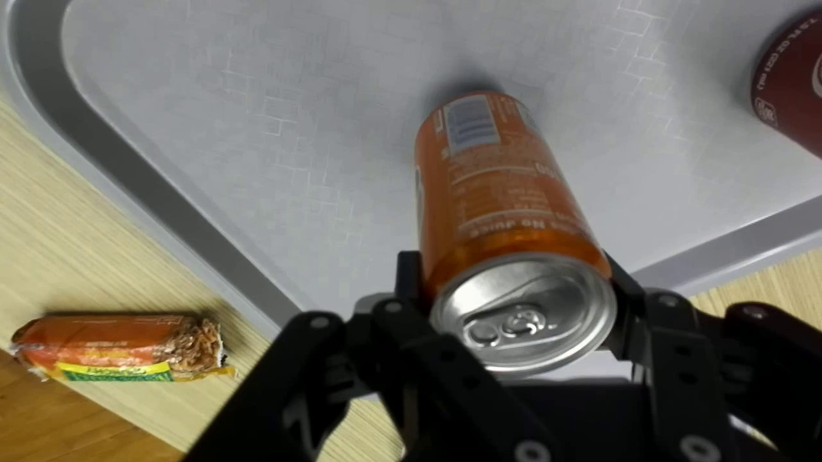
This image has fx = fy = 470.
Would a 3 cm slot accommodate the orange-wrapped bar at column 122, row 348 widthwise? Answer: No.
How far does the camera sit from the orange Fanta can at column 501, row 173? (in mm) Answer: 141 mm.
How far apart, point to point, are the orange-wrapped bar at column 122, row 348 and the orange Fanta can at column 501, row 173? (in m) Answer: 0.256 m.
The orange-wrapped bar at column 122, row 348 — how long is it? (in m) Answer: 0.123 m.
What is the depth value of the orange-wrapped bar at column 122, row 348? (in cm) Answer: 27.9 cm.
